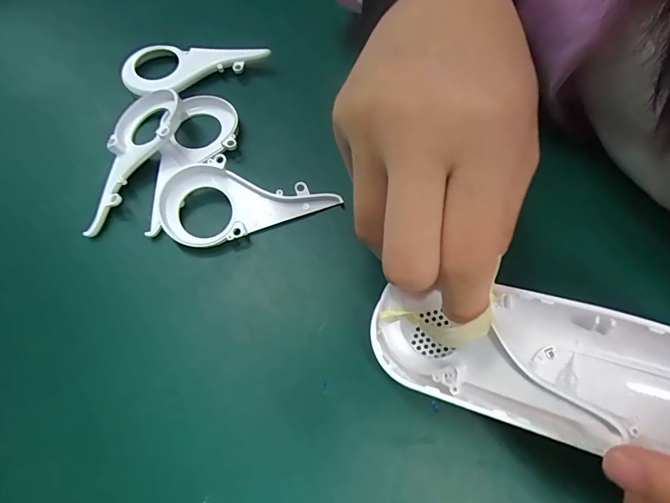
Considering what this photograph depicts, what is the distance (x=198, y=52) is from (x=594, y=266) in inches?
10.95

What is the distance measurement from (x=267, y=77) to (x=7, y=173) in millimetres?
483

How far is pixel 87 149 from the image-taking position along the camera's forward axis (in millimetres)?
564

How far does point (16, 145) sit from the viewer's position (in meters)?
0.526

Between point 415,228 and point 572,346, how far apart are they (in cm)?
9.9

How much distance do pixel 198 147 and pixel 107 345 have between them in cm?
56.6

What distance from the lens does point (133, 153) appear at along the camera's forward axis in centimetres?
23.4

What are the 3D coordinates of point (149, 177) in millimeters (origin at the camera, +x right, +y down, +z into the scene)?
(-110, -44, 234)

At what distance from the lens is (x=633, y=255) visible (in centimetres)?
21.7

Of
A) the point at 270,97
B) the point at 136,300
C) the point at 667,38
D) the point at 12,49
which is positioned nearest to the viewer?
the point at 667,38

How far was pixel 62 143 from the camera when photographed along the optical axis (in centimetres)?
54.9

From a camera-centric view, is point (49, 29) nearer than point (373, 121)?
No

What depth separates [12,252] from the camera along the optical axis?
0.572 m

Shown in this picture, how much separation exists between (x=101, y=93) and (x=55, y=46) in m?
0.075

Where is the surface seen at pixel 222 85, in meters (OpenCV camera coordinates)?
(-0.074, -0.109, 0.262)

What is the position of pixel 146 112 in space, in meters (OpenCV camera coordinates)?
(-0.116, -0.086, 0.245)

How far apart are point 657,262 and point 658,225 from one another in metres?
0.020

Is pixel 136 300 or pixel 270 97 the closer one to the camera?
pixel 270 97

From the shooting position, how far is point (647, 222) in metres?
0.215

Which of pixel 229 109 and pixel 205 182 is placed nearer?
pixel 205 182

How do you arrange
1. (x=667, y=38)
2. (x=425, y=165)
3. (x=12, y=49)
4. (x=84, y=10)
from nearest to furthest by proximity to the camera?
(x=425, y=165), (x=667, y=38), (x=84, y=10), (x=12, y=49)

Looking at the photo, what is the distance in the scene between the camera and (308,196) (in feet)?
0.714

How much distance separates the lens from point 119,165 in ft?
0.767
